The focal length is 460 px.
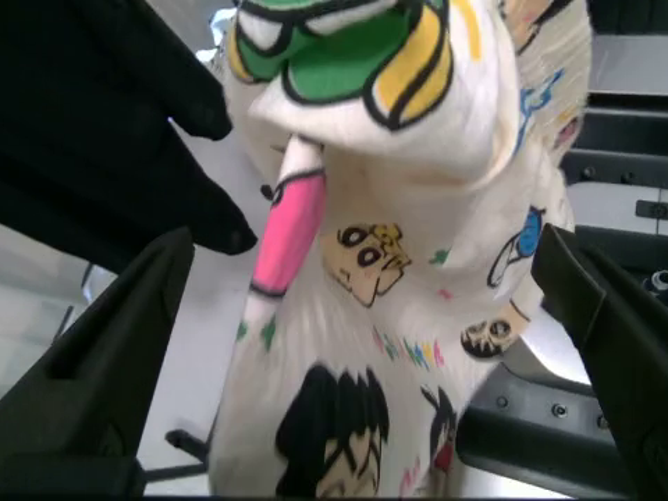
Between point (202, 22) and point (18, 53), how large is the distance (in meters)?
1.30

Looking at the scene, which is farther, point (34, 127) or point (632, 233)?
point (34, 127)

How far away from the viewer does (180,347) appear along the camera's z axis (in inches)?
50.47

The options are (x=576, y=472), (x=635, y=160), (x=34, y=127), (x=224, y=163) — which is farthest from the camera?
(x=224, y=163)

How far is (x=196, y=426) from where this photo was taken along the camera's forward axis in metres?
1.18

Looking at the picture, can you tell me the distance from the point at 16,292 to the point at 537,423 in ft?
4.74

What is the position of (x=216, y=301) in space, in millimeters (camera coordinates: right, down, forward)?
(-337, 147, 1299)

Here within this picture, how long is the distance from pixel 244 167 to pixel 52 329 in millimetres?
806

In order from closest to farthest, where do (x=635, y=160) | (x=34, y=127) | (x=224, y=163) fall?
(x=635, y=160)
(x=34, y=127)
(x=224, y=163)

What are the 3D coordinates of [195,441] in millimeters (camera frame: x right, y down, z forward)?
(-357, 495, 1157)

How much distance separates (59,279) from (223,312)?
22.93 inches

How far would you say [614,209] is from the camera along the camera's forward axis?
30.5 cm

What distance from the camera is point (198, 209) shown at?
0.78m

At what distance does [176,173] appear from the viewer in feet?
2.31

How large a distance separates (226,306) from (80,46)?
85.9 cm

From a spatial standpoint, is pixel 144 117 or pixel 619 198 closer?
pixel 619 198

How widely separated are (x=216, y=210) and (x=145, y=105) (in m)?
0.25

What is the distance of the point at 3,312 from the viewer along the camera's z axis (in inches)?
50.01

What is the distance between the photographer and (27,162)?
0.59 m

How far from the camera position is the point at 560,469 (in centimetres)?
26.3

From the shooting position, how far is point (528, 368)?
0.29m

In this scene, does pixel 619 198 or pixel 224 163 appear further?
pixel 224 163

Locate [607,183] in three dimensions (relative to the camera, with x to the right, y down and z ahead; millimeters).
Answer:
(196, -48, 323)
